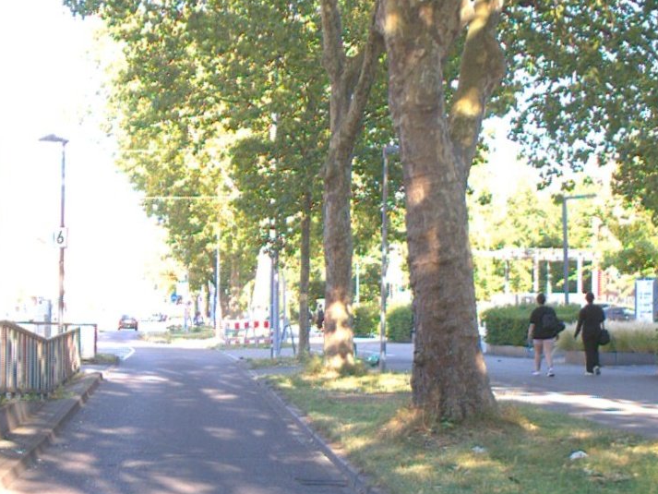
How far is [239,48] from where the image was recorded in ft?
130

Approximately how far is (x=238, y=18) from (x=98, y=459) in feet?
77.3

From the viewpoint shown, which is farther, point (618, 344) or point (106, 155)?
point (106, 155)

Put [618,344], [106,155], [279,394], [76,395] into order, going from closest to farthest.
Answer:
[76,395]
[279,394]
[618,344]
[106,155]

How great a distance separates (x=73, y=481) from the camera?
13.8 meters

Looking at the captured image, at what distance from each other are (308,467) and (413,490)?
11.5 feet

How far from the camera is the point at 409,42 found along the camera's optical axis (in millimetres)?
17328

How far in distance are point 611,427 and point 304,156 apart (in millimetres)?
21589

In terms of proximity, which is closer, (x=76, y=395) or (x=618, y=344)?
(x=76, y=395)

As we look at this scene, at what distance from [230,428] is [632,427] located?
18.7ft

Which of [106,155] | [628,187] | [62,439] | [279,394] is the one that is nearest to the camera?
[62,439]

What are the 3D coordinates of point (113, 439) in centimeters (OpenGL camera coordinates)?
(-270, -229, -1845)

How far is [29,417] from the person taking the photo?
62.9 feet

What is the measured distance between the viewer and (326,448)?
59.2 feet

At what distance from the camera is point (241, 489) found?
13.7 metres

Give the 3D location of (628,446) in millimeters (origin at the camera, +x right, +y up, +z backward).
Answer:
(2950, -1880, -14912)

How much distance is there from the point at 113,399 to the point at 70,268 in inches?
184

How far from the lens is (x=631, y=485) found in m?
11.8

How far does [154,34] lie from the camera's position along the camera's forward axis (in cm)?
3435

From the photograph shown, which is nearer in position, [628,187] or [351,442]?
[351,442]

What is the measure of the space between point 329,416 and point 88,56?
4420 centimetres

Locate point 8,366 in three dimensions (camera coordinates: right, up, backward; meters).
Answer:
(-3.93, -1.39, -18.05)

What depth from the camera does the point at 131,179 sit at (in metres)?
78.7
